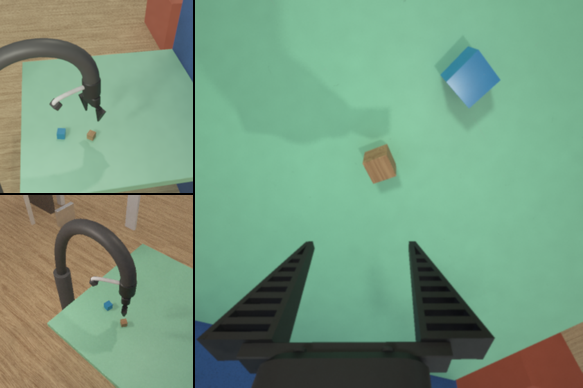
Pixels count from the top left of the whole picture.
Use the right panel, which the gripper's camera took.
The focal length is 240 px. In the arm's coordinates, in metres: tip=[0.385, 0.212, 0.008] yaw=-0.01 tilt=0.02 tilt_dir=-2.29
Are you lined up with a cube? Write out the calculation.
Cube: at (379, 164)
Where the gripper would land: (371, 167)
Gap right in the image: about 0.008 m
Gap up in the image: about 0.004 m
Image right, in the arm's axes = (cos(yaw), sin(yaw)) = (cos(-0.01), sin(-0.01)) = (1.000, -0.010)
Image up, in the arm's axes = (-sin(yaw), cos(yaw)) = (0.010, 1.000)
Move = gap right * image right + gap up * image up = 0.008 * (1.000, -0.010) + 0.004 * (0.010, 1.000) = (0.008, 0.004) m
New position = tip + move = (0.385, 0.212) + (0.008, 0.004) = (0.393, 0.216) m
Distance to move = sqrt(0.008^2 + 0.004^2) = 0.009 m
Lined up (within 0.02 m)? 0.009 < 0.02, so yes
